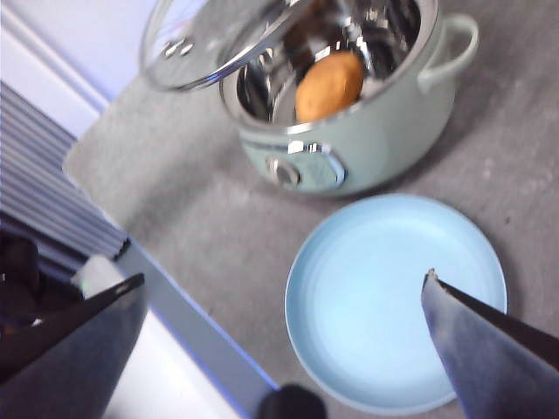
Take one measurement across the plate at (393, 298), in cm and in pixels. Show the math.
Real size ≈ 20.3 cm
Opposite edges: (334, 396), (447, 206)
Size in pixels = √((447 − 334)² + (396 − 206)²) = 221 px
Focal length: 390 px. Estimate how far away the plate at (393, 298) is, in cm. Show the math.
Distance = focal length × real size / size in pixels = 390 × 20.3 / 221 = 35.8 cm
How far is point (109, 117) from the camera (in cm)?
80.2
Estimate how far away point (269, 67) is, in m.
0.479
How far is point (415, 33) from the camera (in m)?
0.401
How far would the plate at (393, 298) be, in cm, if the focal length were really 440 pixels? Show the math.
Distance = focal length × real size / size in pixels = 440 × 20.3 / 221 = 40.4 cm
